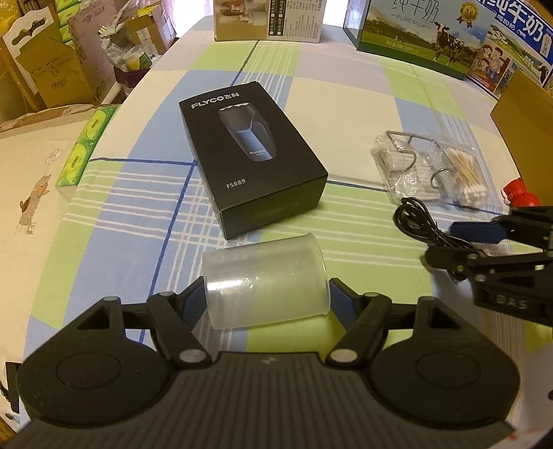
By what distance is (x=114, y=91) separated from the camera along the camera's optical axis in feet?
2.690

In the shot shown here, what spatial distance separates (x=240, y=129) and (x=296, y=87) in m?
0.154

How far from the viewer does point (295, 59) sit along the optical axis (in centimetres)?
33.2

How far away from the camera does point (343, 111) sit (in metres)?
0.276

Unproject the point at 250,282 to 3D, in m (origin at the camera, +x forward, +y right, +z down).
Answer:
(0.138, -0.010, 0.034)

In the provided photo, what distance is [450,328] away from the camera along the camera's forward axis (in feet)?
0.221

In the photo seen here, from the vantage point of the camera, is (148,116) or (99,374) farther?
(148,116)

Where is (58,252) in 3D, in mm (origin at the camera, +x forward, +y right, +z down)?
(174, -190, 30)

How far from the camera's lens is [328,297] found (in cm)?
13.7

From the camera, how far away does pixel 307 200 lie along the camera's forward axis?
0.189m

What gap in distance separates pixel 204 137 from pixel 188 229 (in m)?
0.072

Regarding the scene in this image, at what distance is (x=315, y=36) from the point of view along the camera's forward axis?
359mm

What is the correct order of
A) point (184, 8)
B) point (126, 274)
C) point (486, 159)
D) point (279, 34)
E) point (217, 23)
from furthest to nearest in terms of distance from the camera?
point (184, 8) > point (279, 34) > point (217, 23) > point (486, 159) > point (126, 274)

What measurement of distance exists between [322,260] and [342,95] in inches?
9.57

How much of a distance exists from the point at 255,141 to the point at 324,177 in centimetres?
5.6

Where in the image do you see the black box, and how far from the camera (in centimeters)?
(252, 155), 17.6 centimeters

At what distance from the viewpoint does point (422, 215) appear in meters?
0.199

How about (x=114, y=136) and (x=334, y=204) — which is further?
(x=114, y=136)
